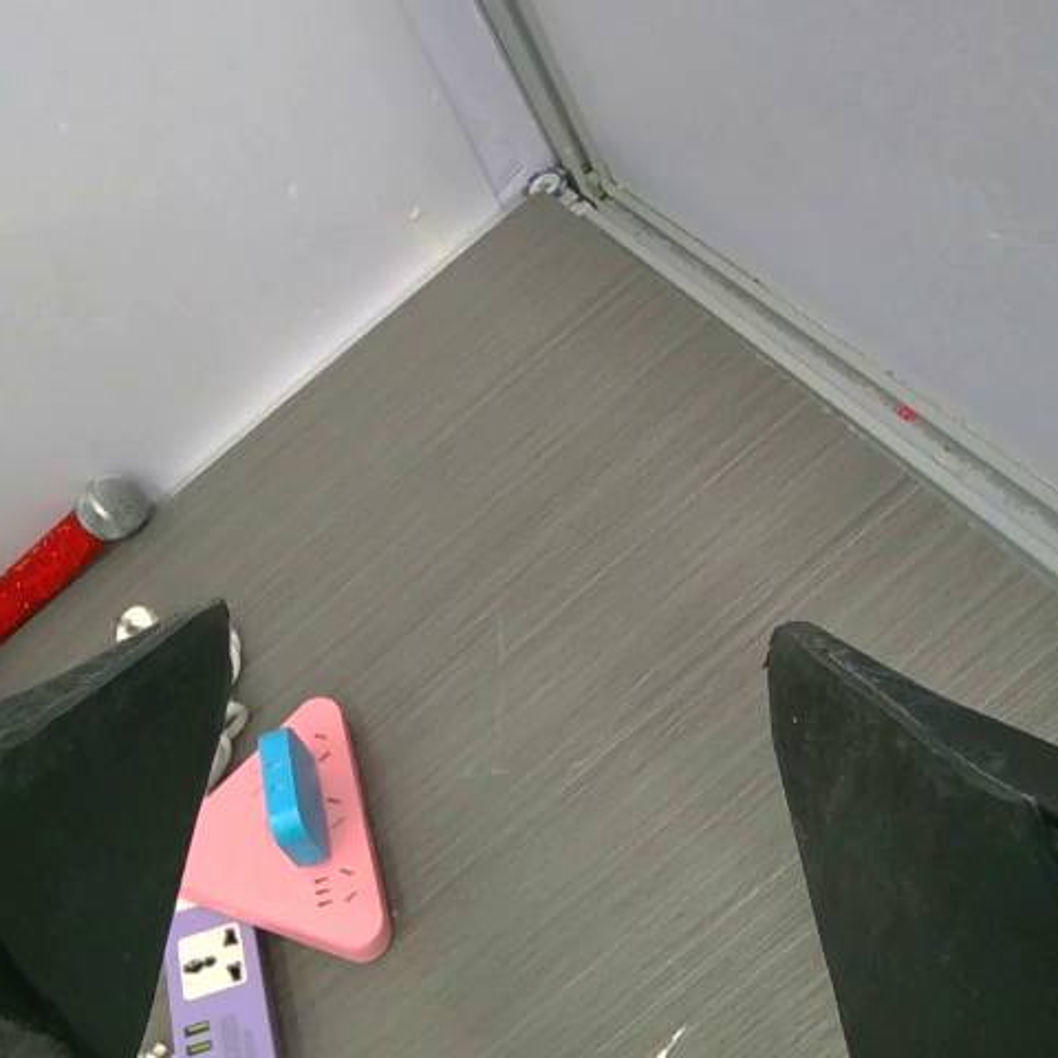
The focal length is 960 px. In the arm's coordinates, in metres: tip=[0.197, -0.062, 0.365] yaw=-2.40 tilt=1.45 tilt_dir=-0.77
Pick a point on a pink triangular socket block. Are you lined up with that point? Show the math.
Pink triangular socket block: pixel (318, 904)
Spot straight below the gripper: (855, 953)
Gap right in the picture ≈ -0.263 m
Gap up in the picture ≈ 0.034 m
Picture right, in the arm's axes = (cos(yaw), sin(yaw)) = (cos(-2.40), sin(-2.40)) = (-0.737, -0.675)
Picture up, in the arm's axes = (-sin(yaw), cos(yaw)) = (0.675, -0.737)
Move = gap right × picture right + gap up × picture up = -0.263 × (-0.737, -0.675) + 0.034 × (0.675, -0.737) = (0.217, 0.152) m
Goal = tip + move = (0.197, -0.062) + (0.217, 0.152) = (0.414, 0.090) m
Length of the move = √(0.217² + 0.152²) = 0.265 m
Lined up (within 0.02 m)? 0.265 ≥ 0.02, so no
